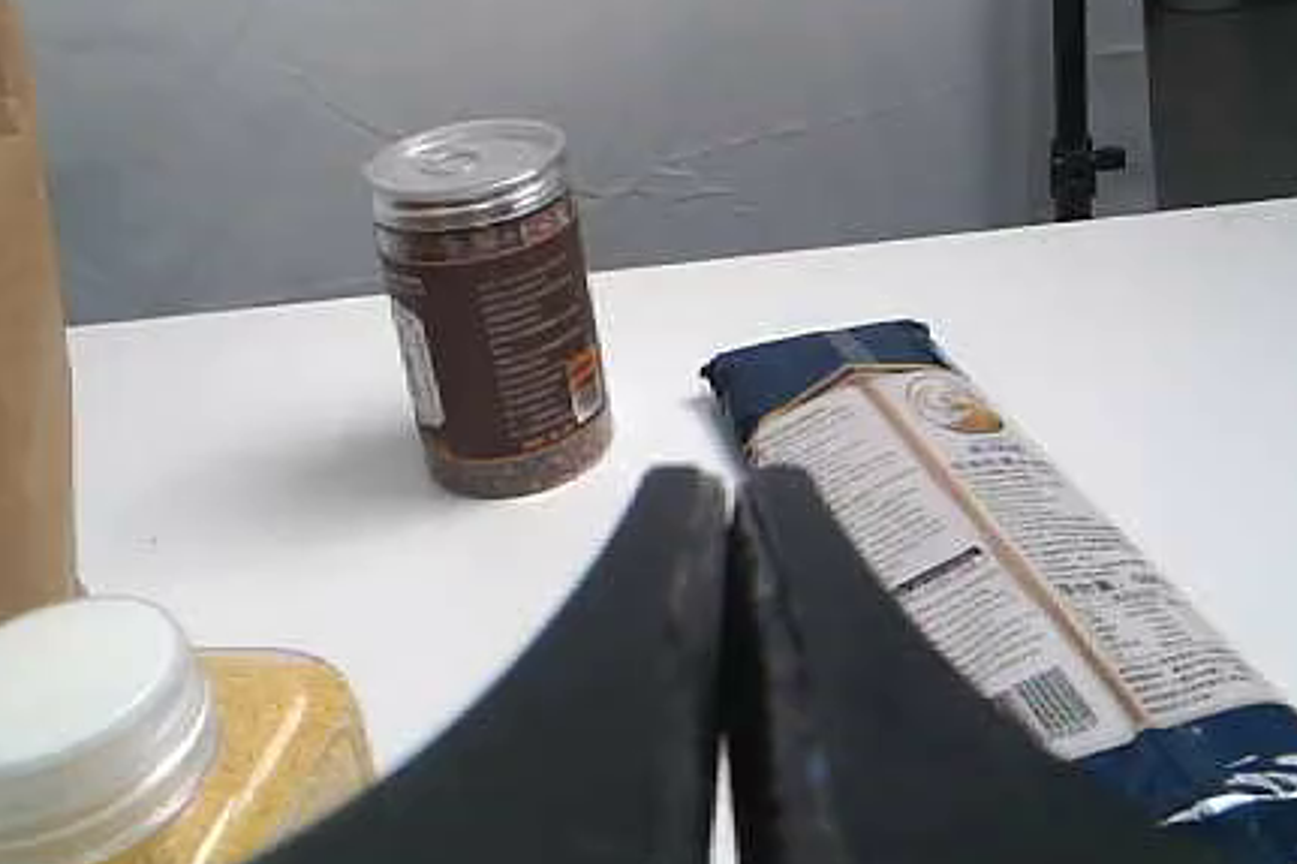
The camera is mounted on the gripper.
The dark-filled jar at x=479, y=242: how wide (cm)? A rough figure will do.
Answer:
7 cm
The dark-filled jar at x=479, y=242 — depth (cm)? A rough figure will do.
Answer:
50 cm
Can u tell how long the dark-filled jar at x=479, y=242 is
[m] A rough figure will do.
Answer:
0.14 m
